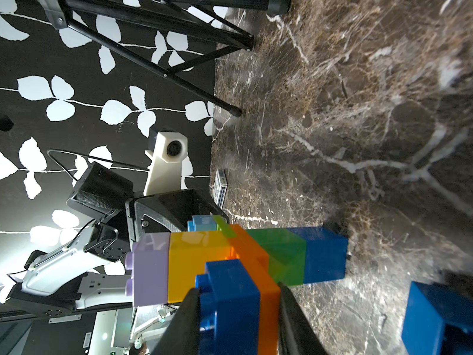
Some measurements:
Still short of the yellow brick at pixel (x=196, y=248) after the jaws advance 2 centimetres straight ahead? Yes.
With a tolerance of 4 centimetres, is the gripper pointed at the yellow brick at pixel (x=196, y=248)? Yes.
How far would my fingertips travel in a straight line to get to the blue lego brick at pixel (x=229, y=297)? Approximately 1.8 centimetres.
